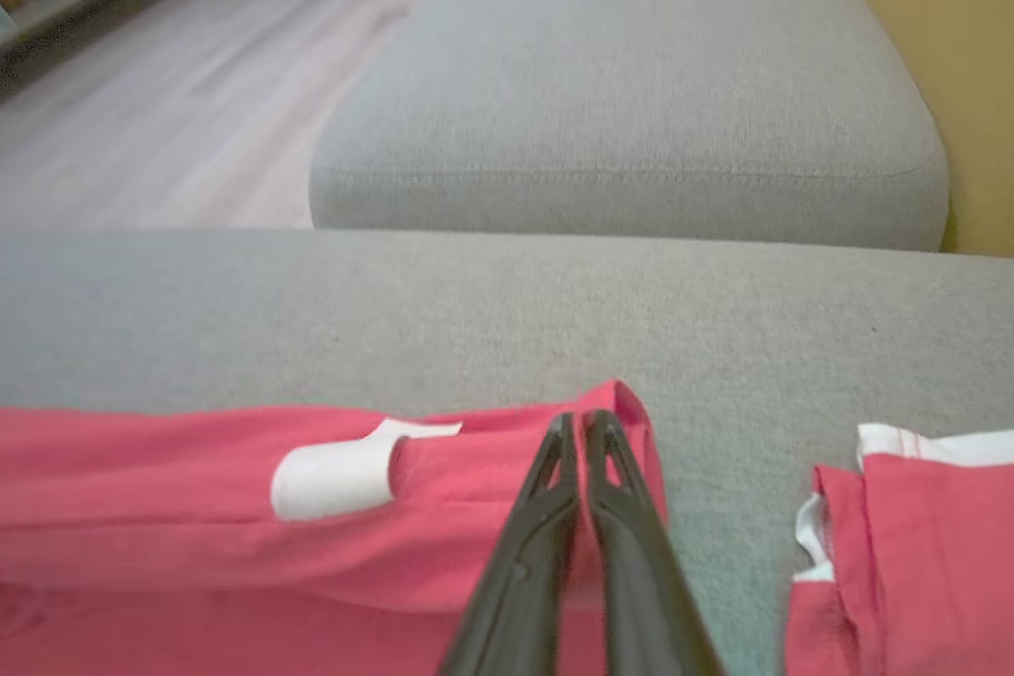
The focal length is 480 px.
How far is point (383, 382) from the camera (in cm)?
20.0
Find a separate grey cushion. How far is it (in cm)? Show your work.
Pixel: (627, 118)
Opposite edges: (342, 104), (933, 126)
Apparent size = sqrt((933 - 342)**2 + (126 - 104)**2) = 591 px
True size ~ 49.2 cm
Depth = focal length * true size / apparent size = 480 * 49.2 / 591 = 40.0 cm
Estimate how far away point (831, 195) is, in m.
0.349
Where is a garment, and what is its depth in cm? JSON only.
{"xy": [998, 585], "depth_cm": 11.6}
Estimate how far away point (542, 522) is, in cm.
7.6
